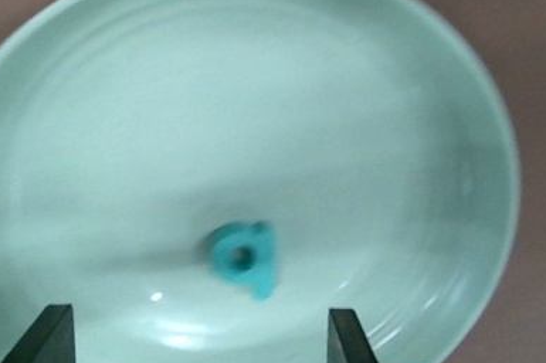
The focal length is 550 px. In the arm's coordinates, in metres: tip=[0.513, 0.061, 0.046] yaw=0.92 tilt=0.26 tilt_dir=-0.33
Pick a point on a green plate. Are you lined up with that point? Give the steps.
Green plate: at (68, 114)
Going straight down, the gripper lands at: (199, 241)
Offset right in the picture ≈ -0.041 m
Offset up in the picture ≈ 0.054 m
Picture right, in the arm's axes = (cos(yaw), sin(yaw)) = (cos(0.92), sin(0.92)) = (0.606, 0.796)
Picture up, in the arm's axes = (-sin(yaw), cos(yaw)) = (-0.796, 0.606)
Move = offset right · picture right + offset up · picture up = -0.041 · (0.606, 0.796) + 0.054 · (-0.796, 0.606) = (-0.068, 0.000) m
Target = tip + move = (0.513, 0.061) + (-0.068, 0.000) = (0.445, 0.061) m
Length of the move = √((-0.068)² + 0.000²) = 0.068 m
Lined up (within 0.02 m)? 0.068 ≥ 0.02, so no
